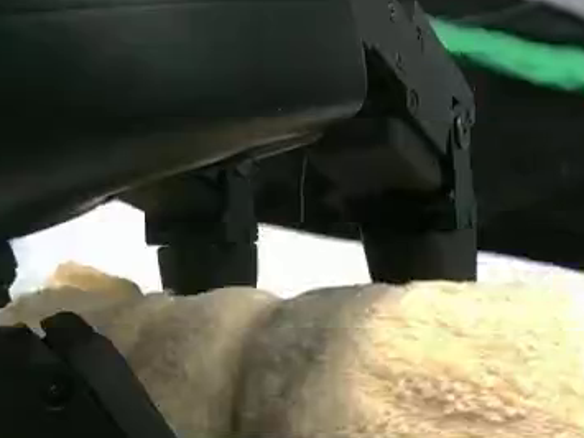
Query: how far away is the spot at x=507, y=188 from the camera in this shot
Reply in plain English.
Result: Approximately 79.4 centimeters.
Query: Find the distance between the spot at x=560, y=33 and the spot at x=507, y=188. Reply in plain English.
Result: 33.2 centimeters
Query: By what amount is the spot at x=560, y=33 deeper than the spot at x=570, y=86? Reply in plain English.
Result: The spot at x=560, y=33 is farther by 22.7 centimeters.
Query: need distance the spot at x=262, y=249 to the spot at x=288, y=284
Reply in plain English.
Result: Straight line: 5.1 centimeters.
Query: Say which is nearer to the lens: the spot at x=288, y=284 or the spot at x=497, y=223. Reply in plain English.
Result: Going with the spot at x=288, y=284.
